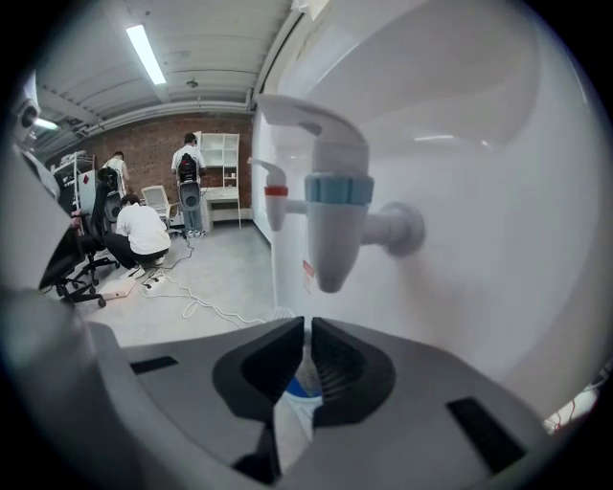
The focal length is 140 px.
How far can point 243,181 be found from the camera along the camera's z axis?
2.750 m

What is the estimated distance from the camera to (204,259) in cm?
139.4

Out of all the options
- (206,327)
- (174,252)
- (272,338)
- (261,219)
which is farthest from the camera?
(261,219)

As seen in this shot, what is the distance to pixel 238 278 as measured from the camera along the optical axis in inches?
45.67

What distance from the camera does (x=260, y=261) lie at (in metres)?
1.471

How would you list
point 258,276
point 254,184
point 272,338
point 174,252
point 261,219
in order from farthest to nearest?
point 254,184 → point 261,219 → point 174,252 → point 258,276 → point 272,338

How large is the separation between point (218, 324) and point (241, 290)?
0.337m

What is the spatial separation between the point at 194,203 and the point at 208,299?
5.679ft

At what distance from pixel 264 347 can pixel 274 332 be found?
0.062ft

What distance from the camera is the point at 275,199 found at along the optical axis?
0.135 meters

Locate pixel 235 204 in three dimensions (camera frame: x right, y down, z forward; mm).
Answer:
(-1595, -942, 2867)

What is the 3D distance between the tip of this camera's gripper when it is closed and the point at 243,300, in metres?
0.986

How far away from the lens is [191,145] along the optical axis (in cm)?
154.9

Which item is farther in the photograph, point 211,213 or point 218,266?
point 211,213

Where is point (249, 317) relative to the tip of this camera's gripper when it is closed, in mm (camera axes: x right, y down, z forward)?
(-359, 372, 700)

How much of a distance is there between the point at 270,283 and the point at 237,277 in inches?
12.57

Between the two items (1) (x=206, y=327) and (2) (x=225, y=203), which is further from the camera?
(2) (x=225, y=203)

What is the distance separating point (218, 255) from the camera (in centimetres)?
153.6

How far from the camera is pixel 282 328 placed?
0.090 metres

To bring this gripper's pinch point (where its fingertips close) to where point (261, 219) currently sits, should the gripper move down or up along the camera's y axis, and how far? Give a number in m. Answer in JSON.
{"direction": "up", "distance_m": 0.481}

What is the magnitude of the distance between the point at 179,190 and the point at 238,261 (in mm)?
1546

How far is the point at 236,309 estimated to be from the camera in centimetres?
84.5

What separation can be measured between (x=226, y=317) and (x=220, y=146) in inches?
120.15

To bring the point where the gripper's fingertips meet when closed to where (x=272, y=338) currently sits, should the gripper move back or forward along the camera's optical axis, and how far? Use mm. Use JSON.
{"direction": "back", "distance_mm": 31}

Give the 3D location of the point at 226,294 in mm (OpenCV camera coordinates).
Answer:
(-610, 342, 964)

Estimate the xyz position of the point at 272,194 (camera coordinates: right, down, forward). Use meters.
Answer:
(-0.036, -0.052, 0.134)

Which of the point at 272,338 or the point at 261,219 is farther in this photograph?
the point at 261,219
